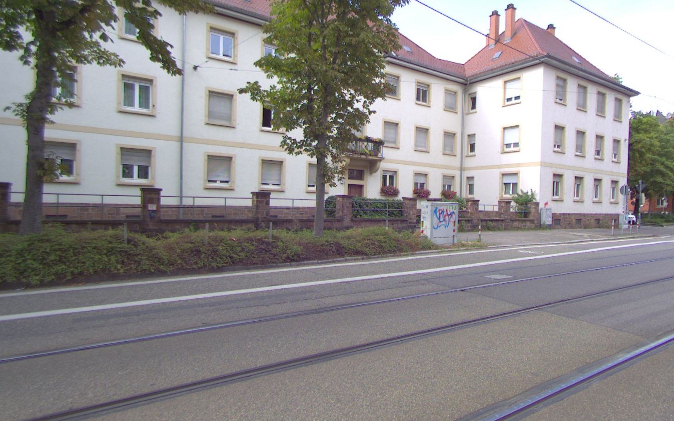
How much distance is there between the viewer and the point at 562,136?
25185 mm

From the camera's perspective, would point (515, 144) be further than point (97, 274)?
Yes

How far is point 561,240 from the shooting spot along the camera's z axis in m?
16.5

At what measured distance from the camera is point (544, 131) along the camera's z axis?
2410 cm

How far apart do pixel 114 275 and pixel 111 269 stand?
0.13 m

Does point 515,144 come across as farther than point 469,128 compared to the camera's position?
No

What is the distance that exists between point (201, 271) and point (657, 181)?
173 feet

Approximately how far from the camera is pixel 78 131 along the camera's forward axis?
16.5 m

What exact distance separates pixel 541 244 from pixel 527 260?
4.93 meters

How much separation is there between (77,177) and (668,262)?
20.7 m

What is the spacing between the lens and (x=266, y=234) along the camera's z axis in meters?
10.1

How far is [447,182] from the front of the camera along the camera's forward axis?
28774mm

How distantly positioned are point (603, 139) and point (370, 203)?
847 inches

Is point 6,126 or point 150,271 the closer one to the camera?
point 150,271

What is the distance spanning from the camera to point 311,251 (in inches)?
393

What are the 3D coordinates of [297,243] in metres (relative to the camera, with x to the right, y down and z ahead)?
(-0.98, 0.79, 9.82)

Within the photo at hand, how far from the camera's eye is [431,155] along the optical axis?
89.1 feet

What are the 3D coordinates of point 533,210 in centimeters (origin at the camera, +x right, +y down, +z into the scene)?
(1216, -1, 2375)

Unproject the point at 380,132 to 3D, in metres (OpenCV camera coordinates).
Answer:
(2.77, -4.77, 24.69)

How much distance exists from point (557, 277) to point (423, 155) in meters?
19.7

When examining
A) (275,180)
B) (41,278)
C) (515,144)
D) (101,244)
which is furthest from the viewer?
(515,144)

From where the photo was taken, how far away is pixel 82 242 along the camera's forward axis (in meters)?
7.78

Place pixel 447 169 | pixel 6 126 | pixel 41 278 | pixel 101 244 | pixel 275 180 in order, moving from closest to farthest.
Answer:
1. pixel 41 278
2. pixel 101 244
3. pixel 6 126
4. pixel 275 180
5. pixel 447 169
